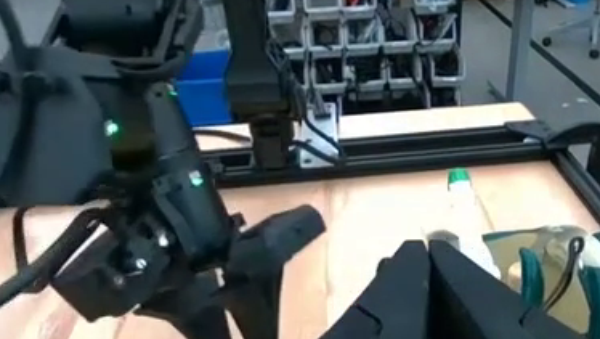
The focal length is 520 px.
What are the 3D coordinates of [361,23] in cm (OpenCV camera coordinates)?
(27.7, -64.2, 226.5)

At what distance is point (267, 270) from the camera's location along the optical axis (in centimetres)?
30.3

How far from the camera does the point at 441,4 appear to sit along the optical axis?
7.059ft

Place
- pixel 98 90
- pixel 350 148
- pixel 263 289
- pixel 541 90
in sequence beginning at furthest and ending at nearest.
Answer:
1. pixel 541 90
2. pixel 350 148
3. pixel 263 289
4. pixel 98 90

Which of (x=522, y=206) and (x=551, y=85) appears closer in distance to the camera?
(x=522, y=206)

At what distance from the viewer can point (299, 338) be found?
456 mm

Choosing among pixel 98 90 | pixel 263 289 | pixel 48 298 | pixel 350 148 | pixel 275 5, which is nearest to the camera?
pixel 98 90

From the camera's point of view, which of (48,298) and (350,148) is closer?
(48,298)

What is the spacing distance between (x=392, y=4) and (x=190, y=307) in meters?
2.117

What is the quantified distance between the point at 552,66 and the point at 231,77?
311.6 centimetres

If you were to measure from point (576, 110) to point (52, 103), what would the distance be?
2.847 metres

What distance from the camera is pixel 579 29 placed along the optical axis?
143.79 inches

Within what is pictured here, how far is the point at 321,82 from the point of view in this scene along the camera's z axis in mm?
2361

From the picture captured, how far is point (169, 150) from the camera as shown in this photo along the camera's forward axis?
32.6 centimetres

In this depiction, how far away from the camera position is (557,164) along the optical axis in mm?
634

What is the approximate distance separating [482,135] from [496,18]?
152.16 inches

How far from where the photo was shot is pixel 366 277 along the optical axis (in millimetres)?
512

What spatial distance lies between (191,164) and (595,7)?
395.0 centimetres

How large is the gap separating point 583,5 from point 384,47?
8.969 feet

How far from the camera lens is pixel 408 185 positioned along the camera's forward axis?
63.9cm

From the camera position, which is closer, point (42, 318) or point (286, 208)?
point (42, 318)

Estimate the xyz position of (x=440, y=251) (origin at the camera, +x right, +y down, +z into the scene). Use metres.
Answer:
(0.027, 0.016, 0.097)

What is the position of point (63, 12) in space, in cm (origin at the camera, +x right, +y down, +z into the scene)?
(-13.9, -9.4, 33.0)
